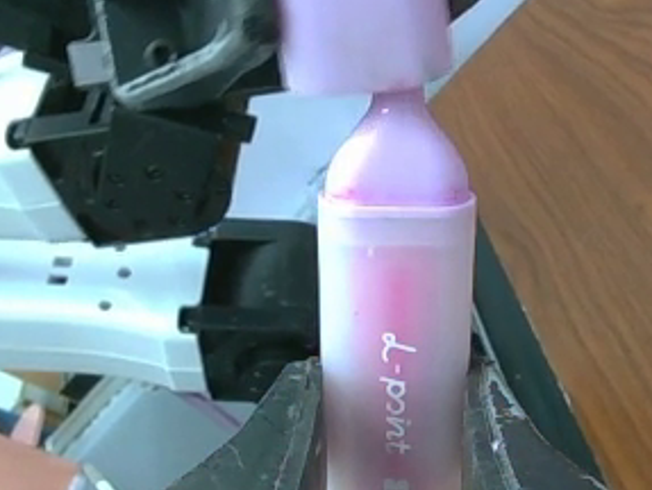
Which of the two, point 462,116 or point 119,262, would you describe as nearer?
point 119,262

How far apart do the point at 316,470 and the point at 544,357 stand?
1.156ft

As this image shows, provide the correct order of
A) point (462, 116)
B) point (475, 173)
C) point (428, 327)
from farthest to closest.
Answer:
point (462, 116) → point (475, 173) → point (428, 327)

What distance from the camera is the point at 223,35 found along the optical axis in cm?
14.0

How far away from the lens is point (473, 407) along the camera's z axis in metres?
0.121

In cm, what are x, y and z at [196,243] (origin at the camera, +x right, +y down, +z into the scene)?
(-5.9, 0.0, 42.3)

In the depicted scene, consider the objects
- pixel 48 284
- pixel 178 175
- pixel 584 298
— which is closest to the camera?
pixel 178 175

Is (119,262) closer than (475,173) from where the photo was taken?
Yes

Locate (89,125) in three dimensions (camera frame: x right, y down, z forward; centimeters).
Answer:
(-7.8, -4.0, 30.8)

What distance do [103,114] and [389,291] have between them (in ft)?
0.675

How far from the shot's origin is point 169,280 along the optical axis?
0.413 metres

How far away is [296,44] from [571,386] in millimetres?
341

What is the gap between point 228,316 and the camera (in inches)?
15.64

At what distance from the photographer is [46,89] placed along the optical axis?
32.4 centimetres

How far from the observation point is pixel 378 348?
0.433ft

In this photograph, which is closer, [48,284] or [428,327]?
[428,327]

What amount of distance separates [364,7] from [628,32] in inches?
17.77

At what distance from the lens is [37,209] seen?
0.338 metres

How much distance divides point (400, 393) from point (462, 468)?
1.7cm

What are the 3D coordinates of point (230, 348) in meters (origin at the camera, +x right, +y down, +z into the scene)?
(-0.041, 0.046, 0.400)

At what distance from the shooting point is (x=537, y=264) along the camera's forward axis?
48.6 cm

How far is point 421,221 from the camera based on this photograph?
12.4cm

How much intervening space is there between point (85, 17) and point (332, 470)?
0.192 meters
